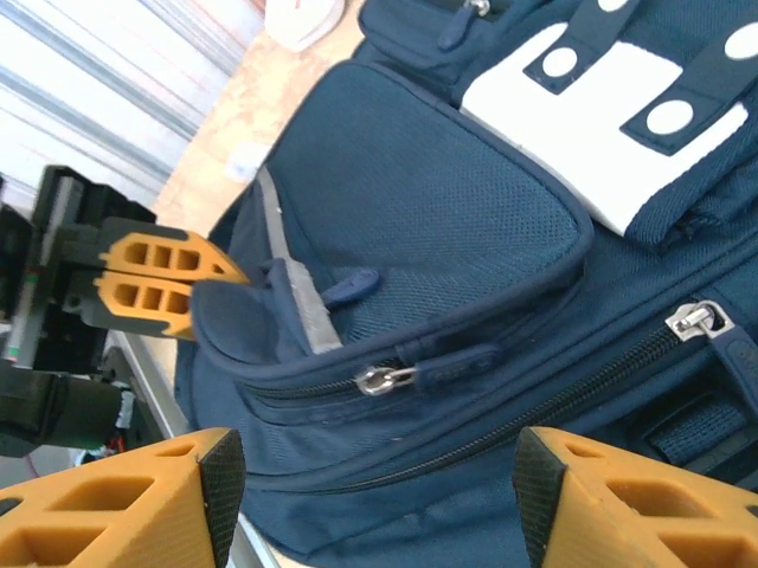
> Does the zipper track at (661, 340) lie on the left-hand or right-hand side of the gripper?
Right.
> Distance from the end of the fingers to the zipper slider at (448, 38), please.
0.22 metres.
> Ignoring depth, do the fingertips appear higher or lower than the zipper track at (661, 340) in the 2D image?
Lower.
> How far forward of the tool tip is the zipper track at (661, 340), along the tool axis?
0.05 metres.
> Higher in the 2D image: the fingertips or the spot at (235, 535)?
The fingertips.
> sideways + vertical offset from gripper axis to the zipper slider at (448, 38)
Right: 0.03 metres, up: 0.08 metres.
